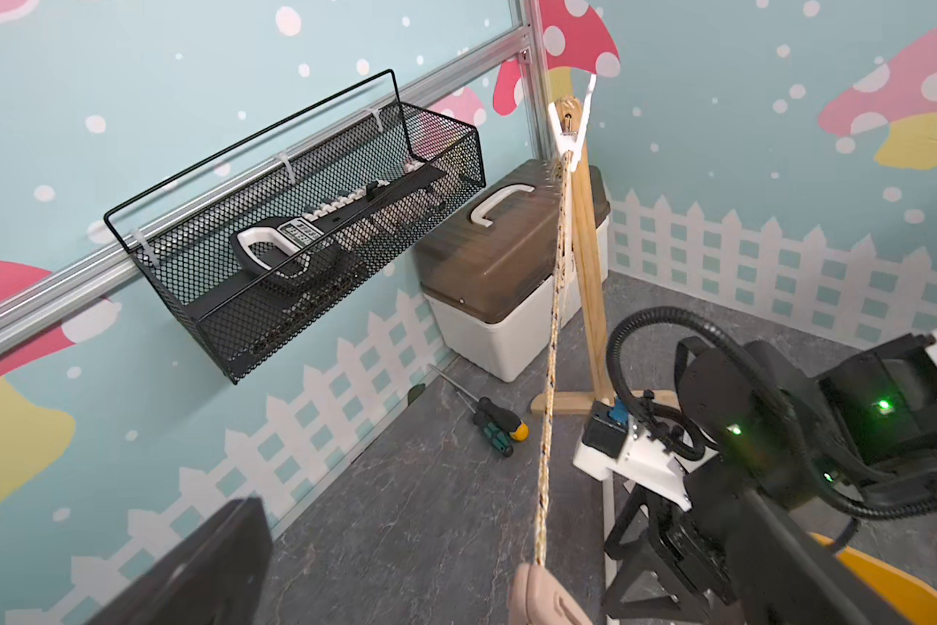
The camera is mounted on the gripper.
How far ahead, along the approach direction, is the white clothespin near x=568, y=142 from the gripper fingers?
33.0 cm
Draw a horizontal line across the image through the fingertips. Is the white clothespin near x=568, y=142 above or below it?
above
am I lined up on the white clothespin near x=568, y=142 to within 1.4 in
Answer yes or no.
no
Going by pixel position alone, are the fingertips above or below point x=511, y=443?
below
